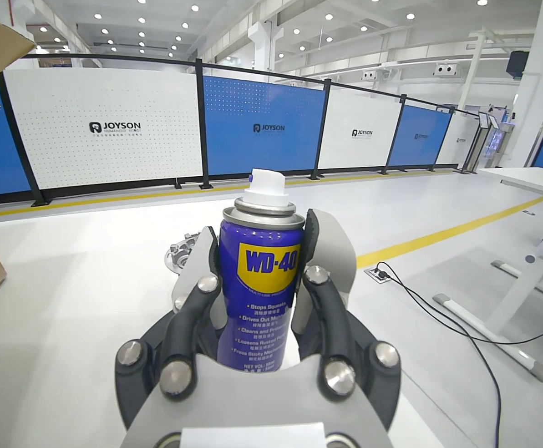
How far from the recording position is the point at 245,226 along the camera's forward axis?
0.315 ft

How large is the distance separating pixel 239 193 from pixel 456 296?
1.71 m

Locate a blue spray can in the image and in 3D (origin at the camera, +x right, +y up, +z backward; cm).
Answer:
(257, 268), at (-0.6, -2.1, -9.6)

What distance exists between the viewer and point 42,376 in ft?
0.48

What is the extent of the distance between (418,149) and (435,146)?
1.386 feet

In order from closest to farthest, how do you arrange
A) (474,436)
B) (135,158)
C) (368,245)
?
(474,436) < (368,245) < (135,158)

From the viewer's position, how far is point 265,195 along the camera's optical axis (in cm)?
10.0

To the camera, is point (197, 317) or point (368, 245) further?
point (368, 245)

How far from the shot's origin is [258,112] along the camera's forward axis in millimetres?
2294

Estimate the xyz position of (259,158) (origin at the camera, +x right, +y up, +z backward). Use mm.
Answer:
(-153, 726, -2527)

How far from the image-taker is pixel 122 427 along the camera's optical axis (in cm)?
12.8

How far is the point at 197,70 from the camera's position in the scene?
189.7 centimetres

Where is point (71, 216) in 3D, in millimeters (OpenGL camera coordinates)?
(-331, 10, -349)

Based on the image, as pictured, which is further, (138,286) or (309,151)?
(309,151)

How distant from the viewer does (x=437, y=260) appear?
1.37 m

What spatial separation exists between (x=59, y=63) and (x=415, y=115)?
4.10m

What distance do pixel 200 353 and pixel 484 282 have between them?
1.67 m

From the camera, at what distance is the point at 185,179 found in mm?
2290
